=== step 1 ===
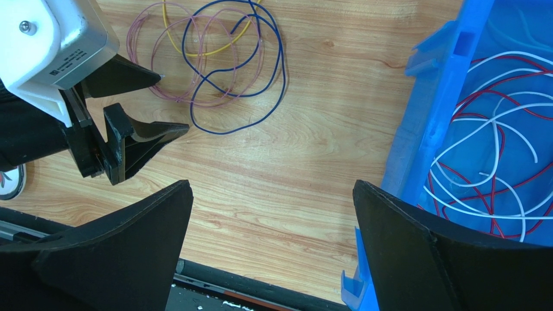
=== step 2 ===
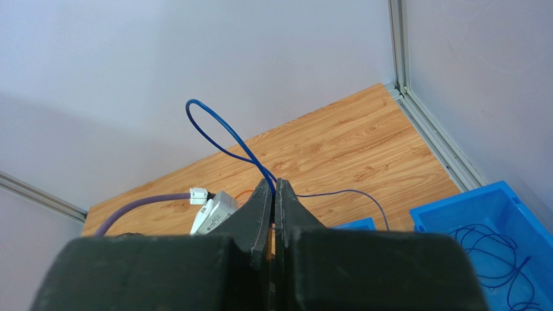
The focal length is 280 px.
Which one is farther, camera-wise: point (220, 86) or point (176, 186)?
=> point (176, 186)
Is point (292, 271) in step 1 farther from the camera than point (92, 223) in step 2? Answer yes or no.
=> no
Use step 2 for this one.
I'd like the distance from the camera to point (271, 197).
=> 11.7 centimeters
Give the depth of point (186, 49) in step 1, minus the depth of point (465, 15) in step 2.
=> -15.8 centimeters
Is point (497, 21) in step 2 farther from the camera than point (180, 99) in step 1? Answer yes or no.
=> yes
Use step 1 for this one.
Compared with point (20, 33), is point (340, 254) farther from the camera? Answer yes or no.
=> yes
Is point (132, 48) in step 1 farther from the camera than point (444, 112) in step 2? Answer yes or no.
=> no
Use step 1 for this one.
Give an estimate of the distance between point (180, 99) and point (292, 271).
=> 22.3 centimeters
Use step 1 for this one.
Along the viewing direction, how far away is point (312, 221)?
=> 28.9 centimeters
